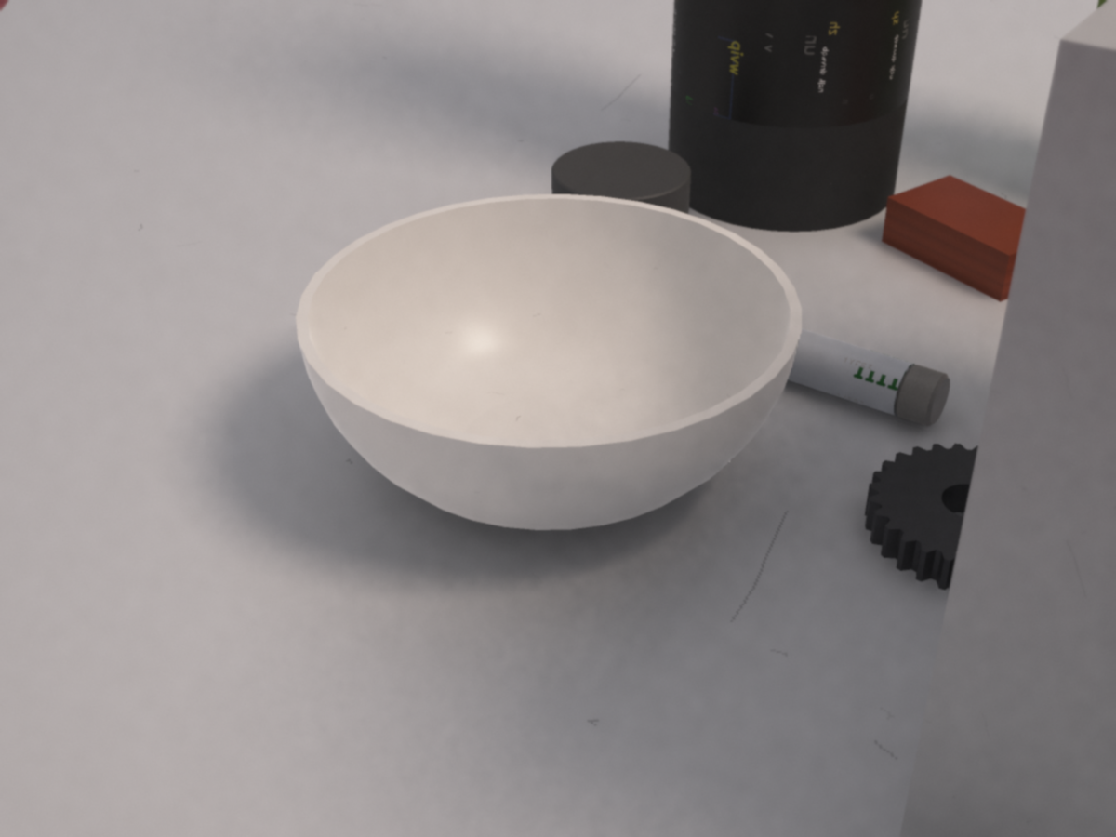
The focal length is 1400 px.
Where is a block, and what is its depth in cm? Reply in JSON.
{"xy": [958, 232], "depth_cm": 47.1}
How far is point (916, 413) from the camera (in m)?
0.400
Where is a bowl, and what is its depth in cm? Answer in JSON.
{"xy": [549, 354], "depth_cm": 42.3}
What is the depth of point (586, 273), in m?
0.425
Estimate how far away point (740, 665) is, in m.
0.326
